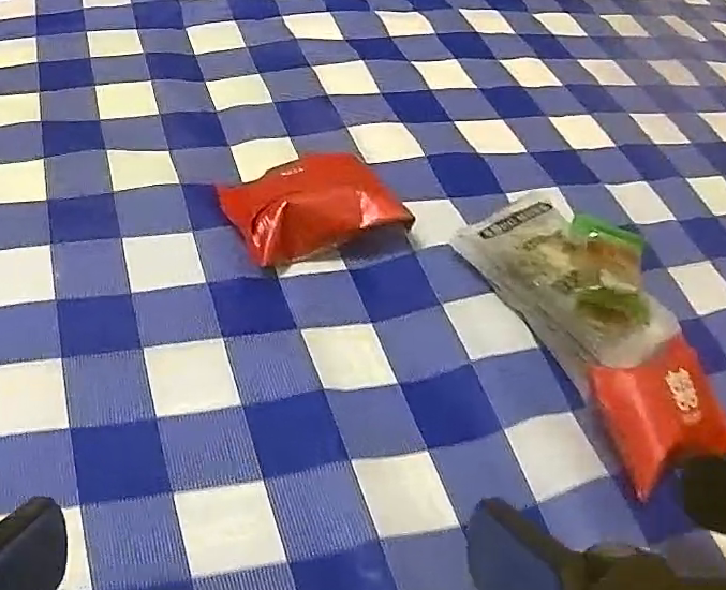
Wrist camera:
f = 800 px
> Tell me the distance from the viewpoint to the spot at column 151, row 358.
approximately 25.8 centimeters
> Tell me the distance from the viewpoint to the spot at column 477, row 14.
approximately 46.7 centimeters
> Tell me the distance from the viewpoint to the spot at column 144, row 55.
approximately 38.8 centimeters
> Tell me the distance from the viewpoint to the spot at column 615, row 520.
approximately 24.0 centimeters
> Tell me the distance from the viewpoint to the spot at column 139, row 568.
approximately 20.6 centimeters
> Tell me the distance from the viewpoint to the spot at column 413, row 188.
approximately 34.0 centimeters
